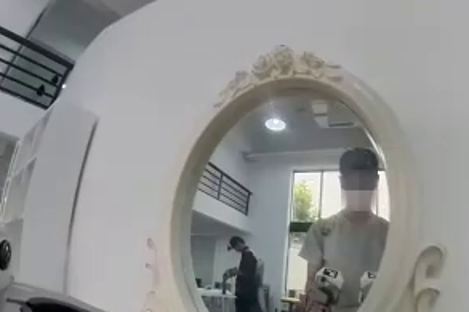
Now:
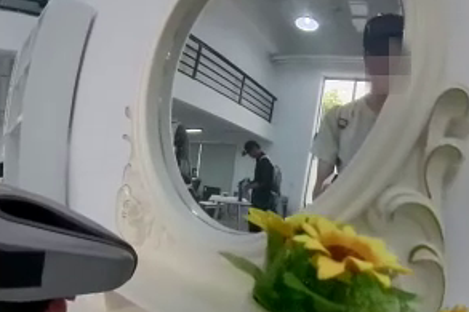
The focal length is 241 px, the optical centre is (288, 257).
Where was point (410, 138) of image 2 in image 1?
[403, 284]
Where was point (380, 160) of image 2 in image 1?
[383, 303]
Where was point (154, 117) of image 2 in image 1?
[178, 251]
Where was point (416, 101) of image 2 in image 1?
[405, 257]
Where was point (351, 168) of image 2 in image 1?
[362, 310]
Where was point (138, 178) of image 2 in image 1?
[162, 304]
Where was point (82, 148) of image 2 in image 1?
[85, 253]
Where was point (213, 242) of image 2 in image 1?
out of view
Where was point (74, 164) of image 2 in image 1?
[75, 266]
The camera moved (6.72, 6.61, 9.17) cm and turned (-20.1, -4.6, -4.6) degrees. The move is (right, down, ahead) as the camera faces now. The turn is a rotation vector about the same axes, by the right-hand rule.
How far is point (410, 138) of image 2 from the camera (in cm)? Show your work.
Same point in image 1: (403, 284)
Lens distortion: too large to triangulate
Depth by eye ~ 22.3 cm
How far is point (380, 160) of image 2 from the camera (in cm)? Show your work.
Same point in image 1: (383, 303)
Lens distortion: too large to triangulate
Depth by eye ~ 24.1 cm
